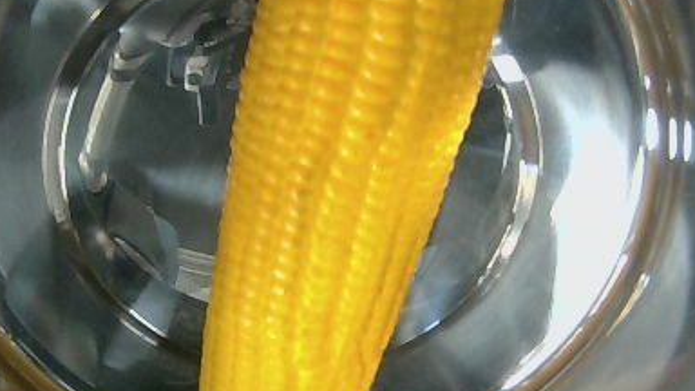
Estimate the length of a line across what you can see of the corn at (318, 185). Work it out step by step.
Real span ≈ 4.5 cm
Opposite edges: (231, 166), (436, 213)
Apparent span = sqrt((436 - 231)^2 + (213 - 166)^2) = 210 px
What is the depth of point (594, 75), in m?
0.21
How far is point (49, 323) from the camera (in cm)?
23.6
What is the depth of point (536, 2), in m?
0.21
